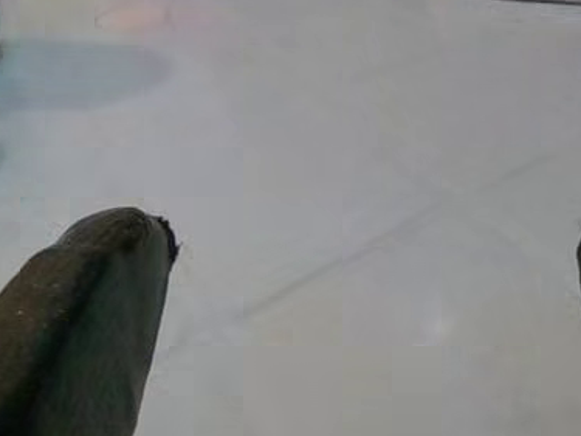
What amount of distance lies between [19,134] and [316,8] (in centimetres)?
23.7

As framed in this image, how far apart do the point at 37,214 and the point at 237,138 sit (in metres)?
0.092

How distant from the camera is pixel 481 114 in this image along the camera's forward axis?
0.313m

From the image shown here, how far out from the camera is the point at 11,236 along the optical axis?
0.764 feet

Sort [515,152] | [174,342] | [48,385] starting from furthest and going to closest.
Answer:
[515,152] > [174,342] > [48,385]

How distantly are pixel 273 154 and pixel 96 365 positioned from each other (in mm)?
214

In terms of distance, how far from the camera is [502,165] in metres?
0.273

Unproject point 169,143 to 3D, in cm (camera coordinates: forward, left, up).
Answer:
(28.8, 5.4, 3.4)

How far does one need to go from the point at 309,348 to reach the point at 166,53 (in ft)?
0.804

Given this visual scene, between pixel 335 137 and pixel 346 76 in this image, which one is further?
pixel 346 76

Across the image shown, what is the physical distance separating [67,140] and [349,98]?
138 mm

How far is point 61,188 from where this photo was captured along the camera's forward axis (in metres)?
0.258

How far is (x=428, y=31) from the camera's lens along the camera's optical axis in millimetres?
416

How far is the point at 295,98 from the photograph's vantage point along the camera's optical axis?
0.327m

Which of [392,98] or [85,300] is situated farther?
[392,98]

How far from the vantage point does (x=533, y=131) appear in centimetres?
29.9

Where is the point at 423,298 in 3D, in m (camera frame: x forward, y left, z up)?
(0.204, -0.044, -0.026)

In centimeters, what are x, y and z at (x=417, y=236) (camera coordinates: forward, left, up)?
(23.2, -4.7, -0.7)

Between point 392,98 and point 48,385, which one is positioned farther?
point 392,98

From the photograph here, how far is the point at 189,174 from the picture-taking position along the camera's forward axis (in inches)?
10.48

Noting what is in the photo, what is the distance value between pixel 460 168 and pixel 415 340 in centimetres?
10.7

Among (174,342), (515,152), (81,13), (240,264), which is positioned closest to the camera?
(174,342)

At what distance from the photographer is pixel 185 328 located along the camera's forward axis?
19.6cm
